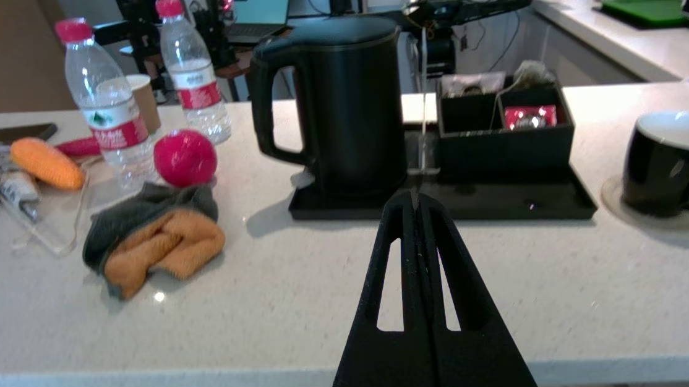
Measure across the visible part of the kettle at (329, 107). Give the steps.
Physical size ~ 17.2 cm
Edge pixels: (252, 112), (400, 103)
Apparent size = sqrt((400 - 252)**2 + (112 - 103)**2) = 148 px
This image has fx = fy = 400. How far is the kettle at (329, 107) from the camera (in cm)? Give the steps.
Distance = focal length * physical size / apparent size = 400 * 17.2 / 148 = 46.5 cm
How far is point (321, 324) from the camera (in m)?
0.373
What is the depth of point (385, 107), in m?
0.471
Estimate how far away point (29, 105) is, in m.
2.175
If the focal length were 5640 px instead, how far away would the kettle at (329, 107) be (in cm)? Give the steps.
Distance = focal length * physical size / apparent size = 5640 * 17.2 / 148 = 655.5 cm
